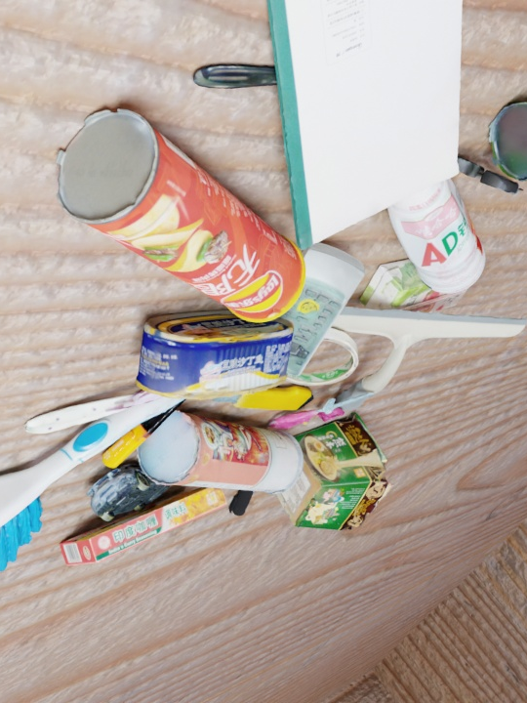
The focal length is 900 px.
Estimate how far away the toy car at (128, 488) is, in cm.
86.7
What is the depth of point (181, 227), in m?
0.555
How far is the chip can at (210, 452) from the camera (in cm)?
90.1
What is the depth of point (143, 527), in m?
0.904
